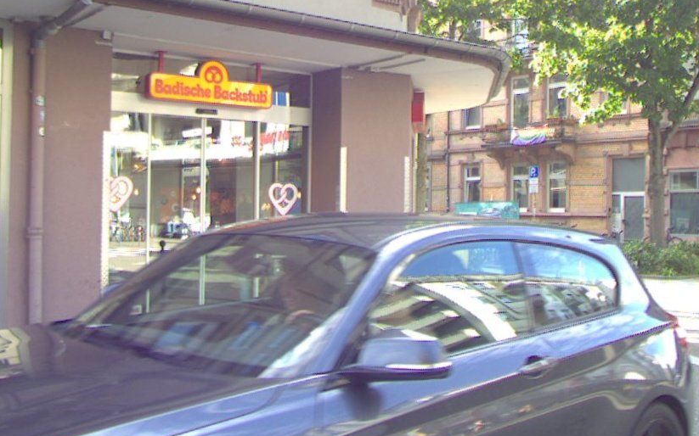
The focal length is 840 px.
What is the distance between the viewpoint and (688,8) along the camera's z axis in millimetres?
25478

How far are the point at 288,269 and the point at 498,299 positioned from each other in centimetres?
118

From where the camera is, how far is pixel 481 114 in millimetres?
38247

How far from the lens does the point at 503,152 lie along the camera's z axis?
37.3 metres

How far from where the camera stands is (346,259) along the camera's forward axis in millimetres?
3797

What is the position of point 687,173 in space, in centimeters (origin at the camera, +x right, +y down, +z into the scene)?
(1265, -167, 3312)

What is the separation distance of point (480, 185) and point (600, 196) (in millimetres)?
6077

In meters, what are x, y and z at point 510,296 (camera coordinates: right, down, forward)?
(0.74, 0.35, 4.06)

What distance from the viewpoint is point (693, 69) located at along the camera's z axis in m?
25.5

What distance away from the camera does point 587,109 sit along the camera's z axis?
92.7ft

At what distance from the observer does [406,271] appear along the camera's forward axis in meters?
2.94

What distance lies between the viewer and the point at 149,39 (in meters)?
8.55

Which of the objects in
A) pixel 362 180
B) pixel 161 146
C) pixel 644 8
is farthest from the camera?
pixel 644 8

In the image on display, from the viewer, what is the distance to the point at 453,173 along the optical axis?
130 feet

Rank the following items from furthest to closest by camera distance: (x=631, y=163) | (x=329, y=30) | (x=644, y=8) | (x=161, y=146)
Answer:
(x=631, y=163) > (x=644, y=8) > (x=161, y=146) > (x=329, y=30)

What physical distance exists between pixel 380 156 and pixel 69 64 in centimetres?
395

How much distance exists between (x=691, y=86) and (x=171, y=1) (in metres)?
27.4

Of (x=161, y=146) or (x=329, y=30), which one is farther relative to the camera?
(x=161, y=146)

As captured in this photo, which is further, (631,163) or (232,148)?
(631,163)

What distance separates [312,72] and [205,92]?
4.93ft

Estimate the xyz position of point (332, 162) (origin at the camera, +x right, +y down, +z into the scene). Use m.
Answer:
(-0.22, -0.63, 9.81)

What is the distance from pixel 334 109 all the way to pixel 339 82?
0.99 feet

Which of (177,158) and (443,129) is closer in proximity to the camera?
(177,158)
